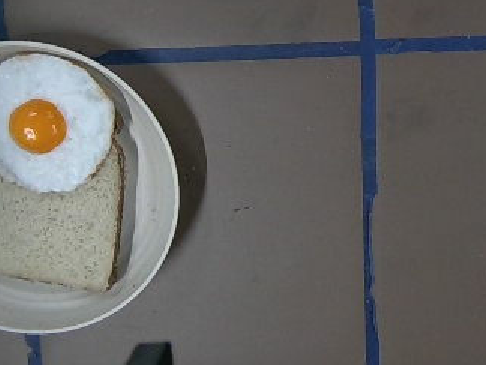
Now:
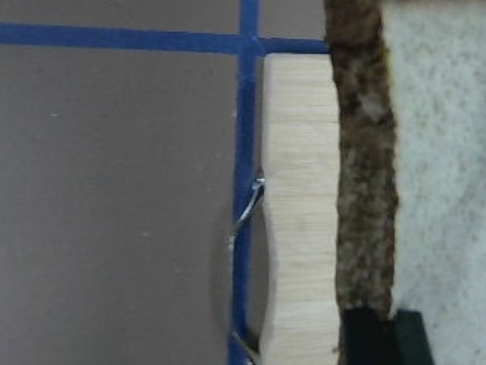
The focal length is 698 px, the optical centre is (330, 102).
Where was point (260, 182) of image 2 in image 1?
out of view
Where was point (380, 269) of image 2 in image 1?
moved
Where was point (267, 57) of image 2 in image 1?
out of view
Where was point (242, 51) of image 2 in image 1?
out of view
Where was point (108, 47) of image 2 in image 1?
out of view
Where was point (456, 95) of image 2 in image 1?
out of view
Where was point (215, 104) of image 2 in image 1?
out of view
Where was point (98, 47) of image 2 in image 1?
out of view
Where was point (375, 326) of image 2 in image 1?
on the gripper
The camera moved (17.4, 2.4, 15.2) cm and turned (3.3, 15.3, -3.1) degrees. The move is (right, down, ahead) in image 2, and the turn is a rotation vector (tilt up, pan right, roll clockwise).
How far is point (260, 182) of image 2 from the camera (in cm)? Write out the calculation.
Match in image 1: out of view, so can't triangulate
Depth by eye ≈ 36.1 cm
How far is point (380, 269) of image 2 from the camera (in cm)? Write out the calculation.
Match in image 1: it moved, so can't triangulate
Depth by eye ≈ 14.7 cm
